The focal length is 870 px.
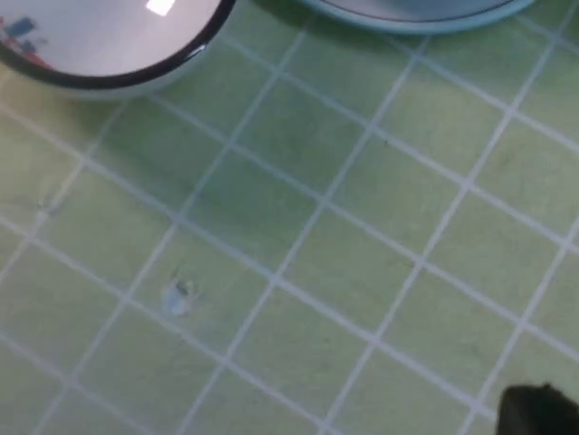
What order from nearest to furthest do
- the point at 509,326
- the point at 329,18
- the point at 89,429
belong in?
the point at 89,429
the point at 509,326
the point at 329,18

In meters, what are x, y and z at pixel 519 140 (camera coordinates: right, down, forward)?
(0.100, -0.034, 0.383)

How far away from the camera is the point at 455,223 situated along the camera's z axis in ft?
1.221

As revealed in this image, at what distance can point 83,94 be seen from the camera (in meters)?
0.324

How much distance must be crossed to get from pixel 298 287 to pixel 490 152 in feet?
0.339

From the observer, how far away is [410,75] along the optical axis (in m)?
0.386

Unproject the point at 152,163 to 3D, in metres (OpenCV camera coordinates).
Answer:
(-0.058, -0.023, 0.368)

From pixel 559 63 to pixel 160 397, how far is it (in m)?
0.227

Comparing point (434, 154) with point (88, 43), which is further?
point (434, 154)

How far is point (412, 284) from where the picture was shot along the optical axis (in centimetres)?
36.5

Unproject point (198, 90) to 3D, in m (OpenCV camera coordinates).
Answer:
(-0.040, -0.055, 0.377)

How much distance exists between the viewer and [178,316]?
354mm

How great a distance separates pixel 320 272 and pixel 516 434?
0.256 m

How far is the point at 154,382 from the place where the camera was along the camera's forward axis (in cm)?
34.8

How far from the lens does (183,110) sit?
37.4cm

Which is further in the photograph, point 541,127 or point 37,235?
point 541,127

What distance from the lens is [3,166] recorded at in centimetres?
36.3

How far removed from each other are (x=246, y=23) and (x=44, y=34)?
0.290 feet

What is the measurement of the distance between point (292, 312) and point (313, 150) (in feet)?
0.232

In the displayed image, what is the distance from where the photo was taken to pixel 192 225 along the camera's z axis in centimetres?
36.4

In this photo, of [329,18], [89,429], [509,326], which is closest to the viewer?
[89,429]

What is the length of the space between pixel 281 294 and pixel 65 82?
121 mm
